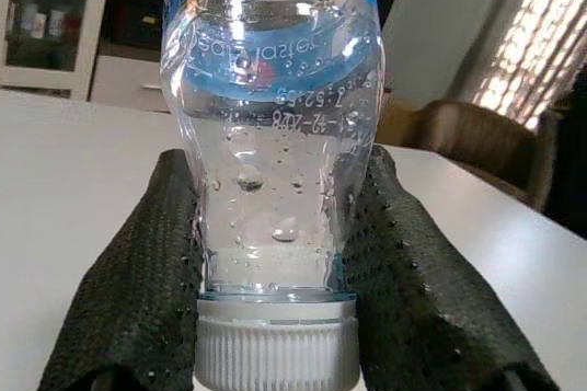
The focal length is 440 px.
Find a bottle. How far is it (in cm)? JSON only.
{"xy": [272, 59], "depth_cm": 8.7}
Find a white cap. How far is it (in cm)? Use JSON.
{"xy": [262, 351], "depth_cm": 6.6}
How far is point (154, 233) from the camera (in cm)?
6.8
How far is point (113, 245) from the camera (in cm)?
6.8
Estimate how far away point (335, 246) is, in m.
0.077
